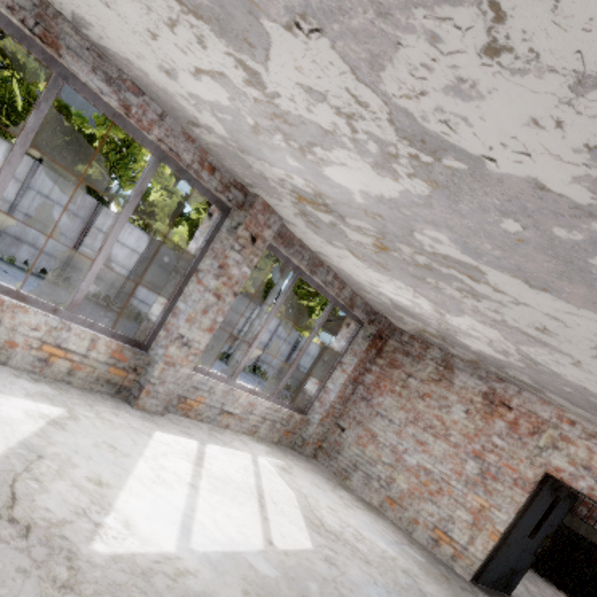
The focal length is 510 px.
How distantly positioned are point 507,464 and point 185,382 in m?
5.59

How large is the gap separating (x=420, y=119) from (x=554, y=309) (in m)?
2.39

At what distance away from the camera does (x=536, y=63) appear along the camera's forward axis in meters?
2.16

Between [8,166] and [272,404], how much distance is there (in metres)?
5.82

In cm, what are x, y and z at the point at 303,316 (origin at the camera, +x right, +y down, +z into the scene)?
(20, 153, 3849)

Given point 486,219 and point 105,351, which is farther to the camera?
point 105,351

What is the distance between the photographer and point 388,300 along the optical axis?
27.8 ft

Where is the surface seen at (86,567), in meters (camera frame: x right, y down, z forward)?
(-1.31, 1.66, 2.87)

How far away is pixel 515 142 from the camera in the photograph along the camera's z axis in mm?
2687

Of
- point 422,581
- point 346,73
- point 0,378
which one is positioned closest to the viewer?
point 346,73

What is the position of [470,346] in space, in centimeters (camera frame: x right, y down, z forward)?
(260, 80, 822)

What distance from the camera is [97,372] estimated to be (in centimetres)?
610

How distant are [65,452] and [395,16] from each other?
3.88m

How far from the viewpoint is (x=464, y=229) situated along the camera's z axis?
403 cm

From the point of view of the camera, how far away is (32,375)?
543cm

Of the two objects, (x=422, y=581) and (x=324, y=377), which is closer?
(x=422, y=581)

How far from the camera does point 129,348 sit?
249 inches

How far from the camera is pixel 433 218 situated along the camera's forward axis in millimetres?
4158

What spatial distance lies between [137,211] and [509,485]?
25684 millimetres

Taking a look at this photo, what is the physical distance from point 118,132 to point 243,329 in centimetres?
1224

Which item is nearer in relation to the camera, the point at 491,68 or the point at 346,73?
the point at 491,68

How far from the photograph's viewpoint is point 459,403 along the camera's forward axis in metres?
9.58

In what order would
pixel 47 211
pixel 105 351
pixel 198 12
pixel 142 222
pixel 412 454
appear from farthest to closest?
pixel 142 222 > pixel 47 211 > pixel 412 454 > pixel 105 351 > pixel 198 12
